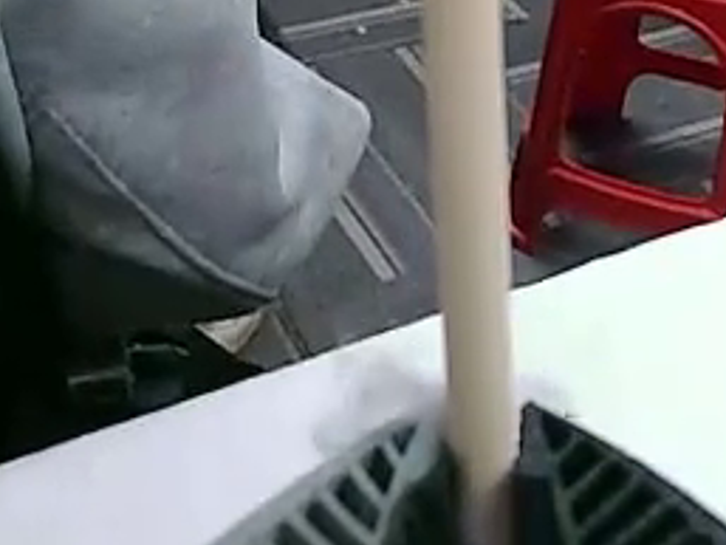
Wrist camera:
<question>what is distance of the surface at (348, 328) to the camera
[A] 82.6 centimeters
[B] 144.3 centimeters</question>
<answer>[B]</answer>
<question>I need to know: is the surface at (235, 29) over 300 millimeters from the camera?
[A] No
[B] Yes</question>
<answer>[B]</answer>
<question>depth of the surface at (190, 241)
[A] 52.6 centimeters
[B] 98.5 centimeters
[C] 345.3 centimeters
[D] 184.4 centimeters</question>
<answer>[A]</answer>
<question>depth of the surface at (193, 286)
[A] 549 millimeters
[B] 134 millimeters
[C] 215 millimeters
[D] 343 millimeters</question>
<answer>[A]</answer>
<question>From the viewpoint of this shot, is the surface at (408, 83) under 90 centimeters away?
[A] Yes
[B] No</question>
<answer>[B]</answer>
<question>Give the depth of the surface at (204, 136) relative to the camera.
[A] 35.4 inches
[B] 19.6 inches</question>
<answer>[B]</answer>
